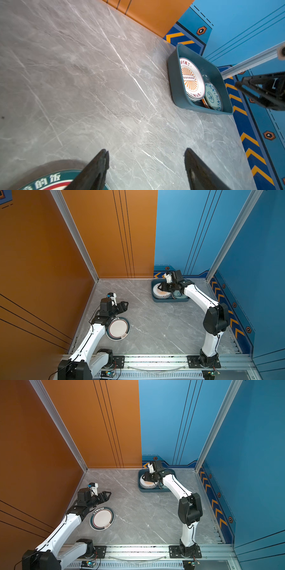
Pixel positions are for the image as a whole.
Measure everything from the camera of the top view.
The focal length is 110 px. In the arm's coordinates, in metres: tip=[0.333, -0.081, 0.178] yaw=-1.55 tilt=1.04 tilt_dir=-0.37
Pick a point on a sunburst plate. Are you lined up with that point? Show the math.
Sunburst plate: at (191, 77)
Going straight down, the gripper lands at: (100, 152)
Gap right in the picture ≈ 0.321 m
Gap up in the picture ≈ 0.265 m
Picture right, in the arm's axes = (cos(yaw), sin(yaw)) = (cos(-1.55), sin(-1.55)) = (0.021, -1.000)
Picture up, in the arm's axes = (-sin(yaw), cos(yaw)) = (1.000, 0.021)
Move = gap right · picture right + gap up · picture up = 0.321 · (0.021, -1.000) + 0.265 · (1.000, 0.021) = (0.272, -0.315) m
Target = tip + move = (0.333, -0.081) + (0.272, -0.315) = (0.605, -0.396) m
Distance to move = √(0.272² + (-0.315)²) = 0.416 m
Lined up (within 0.02 m)? 0.416 ≥ 0.02, so no
